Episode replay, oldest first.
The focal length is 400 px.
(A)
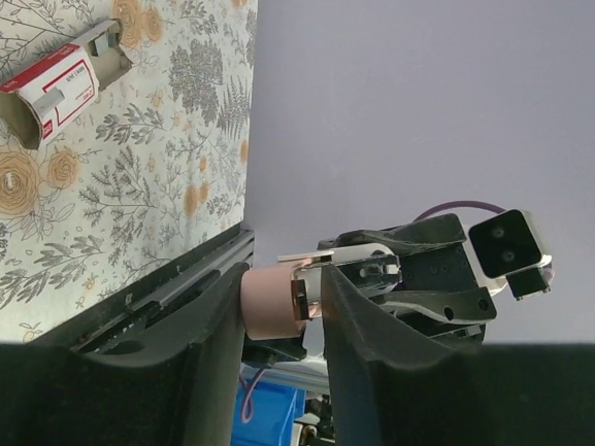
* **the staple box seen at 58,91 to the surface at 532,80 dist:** 71.3 centimeters
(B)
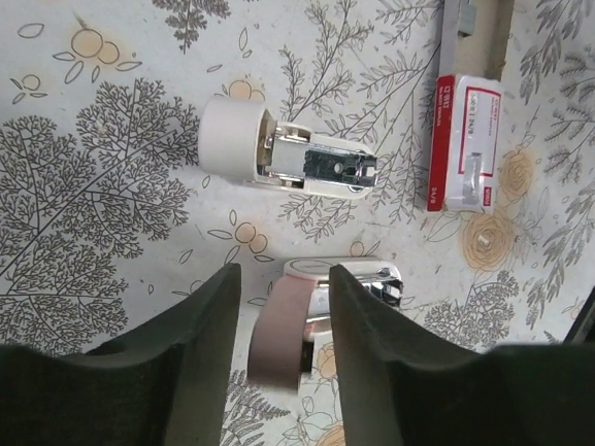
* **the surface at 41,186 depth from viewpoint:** 14.6 centimeters
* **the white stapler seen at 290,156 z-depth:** 16.1 centimeters
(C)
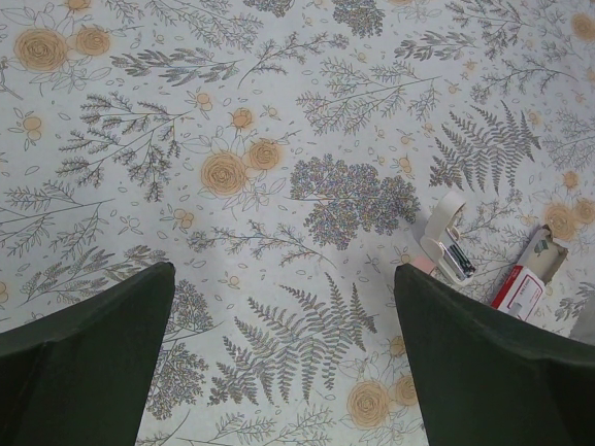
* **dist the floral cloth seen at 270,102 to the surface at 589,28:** 43.8 centimeters
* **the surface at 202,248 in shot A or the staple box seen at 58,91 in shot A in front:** The staple box seen at 58,91 in shot A
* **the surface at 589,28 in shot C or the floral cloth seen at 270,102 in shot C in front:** The floral cloth seen at 270,102 in shot C
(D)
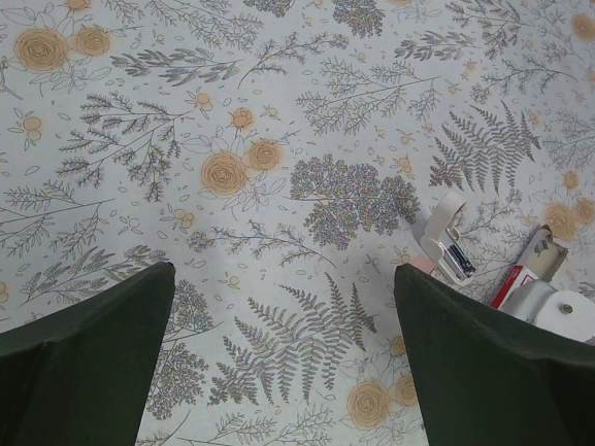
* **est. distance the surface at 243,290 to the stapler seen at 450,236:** 19.8 centimeters
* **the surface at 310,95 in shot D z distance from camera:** 38.6 centimeters
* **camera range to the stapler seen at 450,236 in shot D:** 37.8 centimeters
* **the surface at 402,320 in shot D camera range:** 14.1 centimeters
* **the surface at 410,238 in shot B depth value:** 21.4 centimeters
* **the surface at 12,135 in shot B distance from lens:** 14.1 centimeters
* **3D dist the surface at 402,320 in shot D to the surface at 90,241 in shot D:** 26.5 centimeters
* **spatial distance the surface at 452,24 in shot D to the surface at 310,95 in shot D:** 20.0 centimeters
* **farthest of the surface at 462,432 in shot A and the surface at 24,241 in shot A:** The surface at 24,241 in shot A
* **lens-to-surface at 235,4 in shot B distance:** 16.5 centimeters
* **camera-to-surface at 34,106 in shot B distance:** 14.2 centimeters
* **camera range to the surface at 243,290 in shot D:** 33.8 centimeters
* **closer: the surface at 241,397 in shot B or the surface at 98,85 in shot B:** The surface at 98,85 in shot B
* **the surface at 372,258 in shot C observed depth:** 37.4 centimeters
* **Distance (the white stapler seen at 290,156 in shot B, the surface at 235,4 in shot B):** 6.8 centimeters
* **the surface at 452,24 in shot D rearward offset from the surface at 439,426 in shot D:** 34.2 centimeters
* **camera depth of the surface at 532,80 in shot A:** 67.3 centimeters
